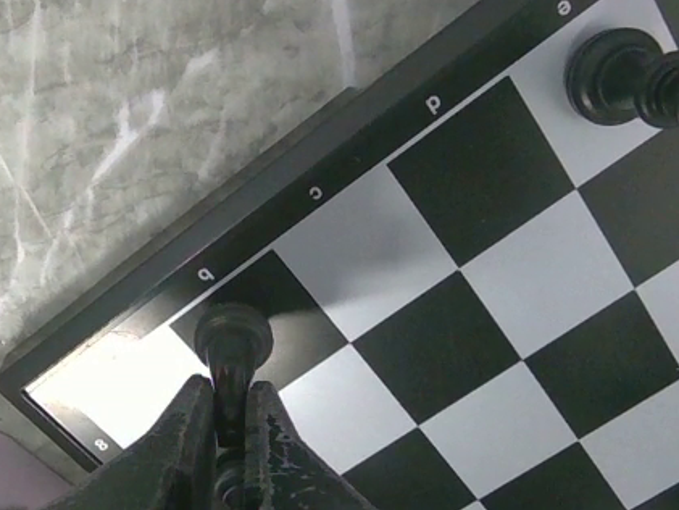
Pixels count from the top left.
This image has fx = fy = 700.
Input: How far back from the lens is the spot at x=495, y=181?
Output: Around 16.3 centimeters.
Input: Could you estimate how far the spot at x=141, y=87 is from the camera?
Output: About 16.1 centimeters from the camera.
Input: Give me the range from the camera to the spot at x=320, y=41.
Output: It's about 16.3 centimeters away.
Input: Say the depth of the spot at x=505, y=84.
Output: Roughly 15.6 centimeters from the viewpoint.
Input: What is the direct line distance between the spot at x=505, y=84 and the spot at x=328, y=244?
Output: They're about 5.1 centimeters apart.
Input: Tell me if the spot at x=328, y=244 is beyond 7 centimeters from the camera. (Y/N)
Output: Y
